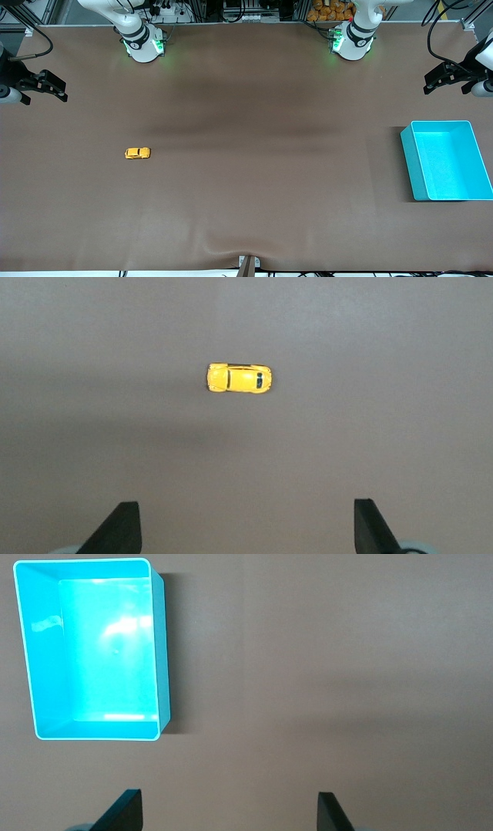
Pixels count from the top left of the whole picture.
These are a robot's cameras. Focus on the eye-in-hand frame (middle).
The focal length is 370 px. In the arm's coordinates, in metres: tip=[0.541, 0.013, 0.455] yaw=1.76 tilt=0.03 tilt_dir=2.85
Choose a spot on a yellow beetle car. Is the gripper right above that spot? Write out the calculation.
Yellow beetle car: pixel (239, 378)
Where the gripper would land: (259, 387)
Error right in the picture ≈ -0.031 m
Error up in the picture ≈ 0.015 m
Picture right, in the arm's axes = (cos(yaw), sin(yaw)) = (cos(1.76), sin(1.76)) = (-0.188, 0.982)
Picture up, in the arm's axes = (-sin(yaw), cos(yaw)) = (-0.982, -0.188)
Move = error right · picture right + error up · picture up = -0.031 · (-0.188, 0.982) + 0.015 · (-0.982, -0.188) = (-0.009, -0.033) m
Goal = tip + move = (0.541, 0.013) + (-0.009, -0.033) = (0.532, -0.020) m
Distance to move = √((-0.009)² + (-0.033)²) = 0.034 m
Lined up (within 0.02 m)? 0.034 ≥ 0.02, so no
